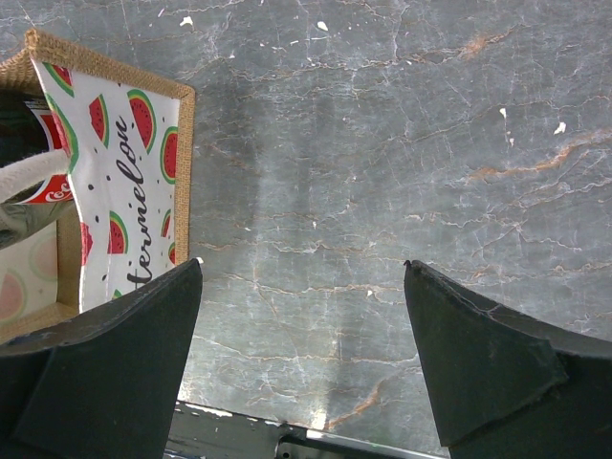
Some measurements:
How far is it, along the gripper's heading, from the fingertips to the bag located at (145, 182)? 113 mm
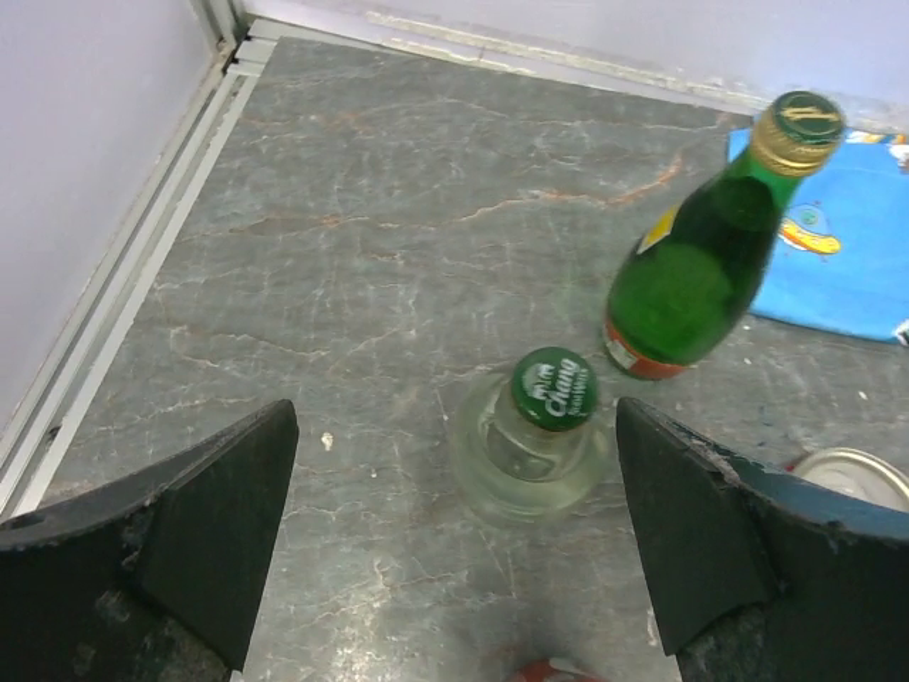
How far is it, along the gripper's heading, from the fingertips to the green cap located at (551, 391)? 13 mm
